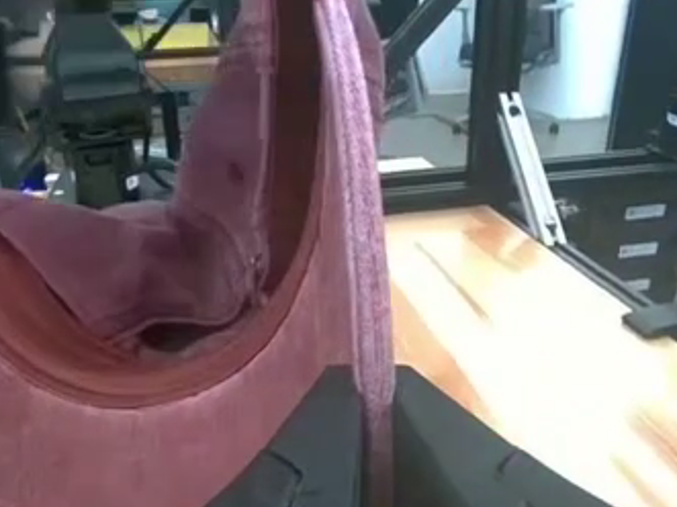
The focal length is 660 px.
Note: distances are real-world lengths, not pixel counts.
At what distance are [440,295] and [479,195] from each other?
0.205 m

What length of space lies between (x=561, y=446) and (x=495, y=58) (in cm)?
38.7

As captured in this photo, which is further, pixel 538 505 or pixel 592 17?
pixel 592 17

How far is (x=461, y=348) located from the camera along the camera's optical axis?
0.411m

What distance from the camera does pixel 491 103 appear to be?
2.033ft

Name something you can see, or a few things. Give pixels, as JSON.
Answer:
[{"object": "hat", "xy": [127, 299]}]

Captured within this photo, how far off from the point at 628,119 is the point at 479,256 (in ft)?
8.481

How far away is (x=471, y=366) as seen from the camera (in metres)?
0.394

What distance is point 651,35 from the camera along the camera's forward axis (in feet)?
8.682

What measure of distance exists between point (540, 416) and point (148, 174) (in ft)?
1.305

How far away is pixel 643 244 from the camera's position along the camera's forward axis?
0.704 m

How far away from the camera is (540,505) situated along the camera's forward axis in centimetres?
6.2

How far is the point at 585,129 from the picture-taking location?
11.999ft

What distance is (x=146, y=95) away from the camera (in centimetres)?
54.7

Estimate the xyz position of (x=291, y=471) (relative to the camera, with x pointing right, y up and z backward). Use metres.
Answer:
(-0.005, -0.023, -0.068)

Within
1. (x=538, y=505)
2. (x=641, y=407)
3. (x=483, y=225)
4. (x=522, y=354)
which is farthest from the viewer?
(x=483, y=225)

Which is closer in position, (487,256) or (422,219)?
(487,256)

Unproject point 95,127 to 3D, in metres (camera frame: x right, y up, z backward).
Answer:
(-0.198, 0.102, -0.536)
